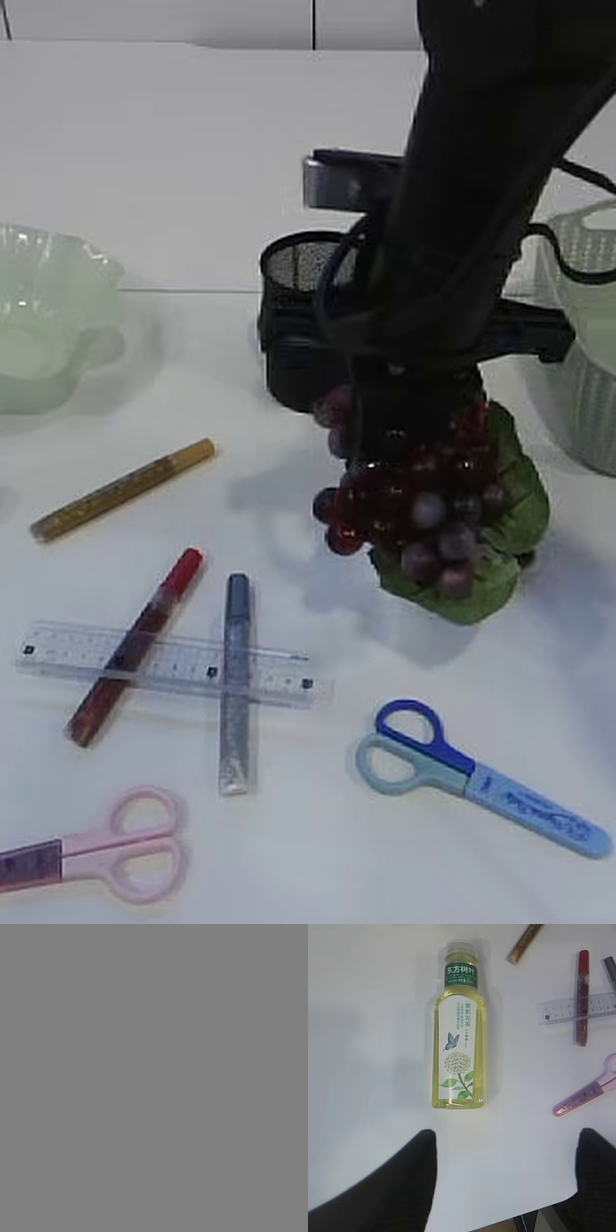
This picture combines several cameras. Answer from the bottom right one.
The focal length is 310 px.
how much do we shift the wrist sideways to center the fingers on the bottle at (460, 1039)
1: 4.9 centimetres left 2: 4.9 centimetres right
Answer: 1
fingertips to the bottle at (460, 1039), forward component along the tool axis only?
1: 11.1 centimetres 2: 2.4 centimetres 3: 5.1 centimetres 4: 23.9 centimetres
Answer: 4
